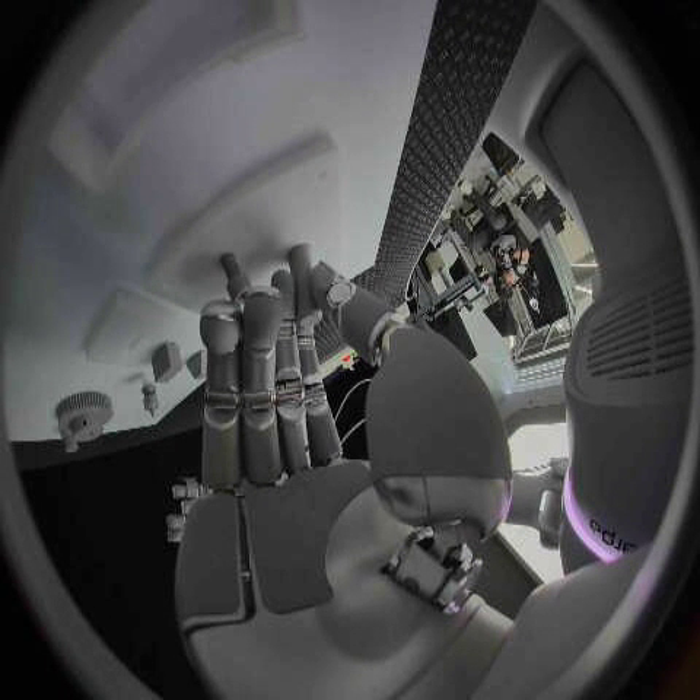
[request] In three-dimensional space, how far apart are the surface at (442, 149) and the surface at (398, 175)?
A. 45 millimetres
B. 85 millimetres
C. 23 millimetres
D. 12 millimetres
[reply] A.
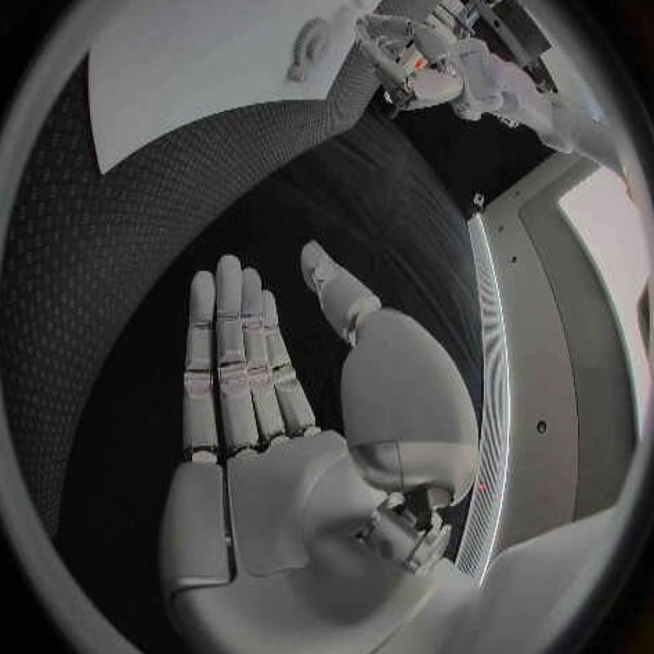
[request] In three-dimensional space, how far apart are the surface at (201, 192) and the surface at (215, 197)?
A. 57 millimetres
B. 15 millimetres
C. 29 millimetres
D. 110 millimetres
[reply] C.
